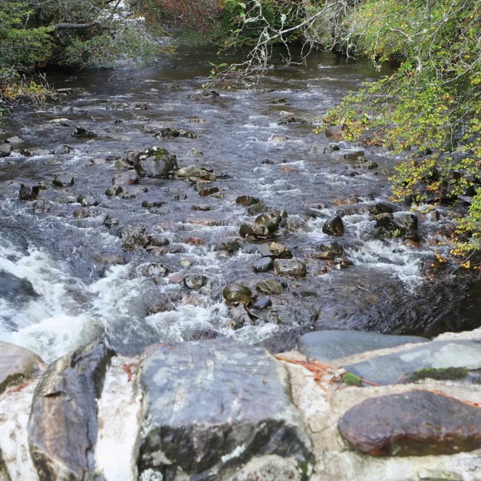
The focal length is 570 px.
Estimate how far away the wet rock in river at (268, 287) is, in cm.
768.8
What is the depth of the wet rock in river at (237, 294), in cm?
750.4
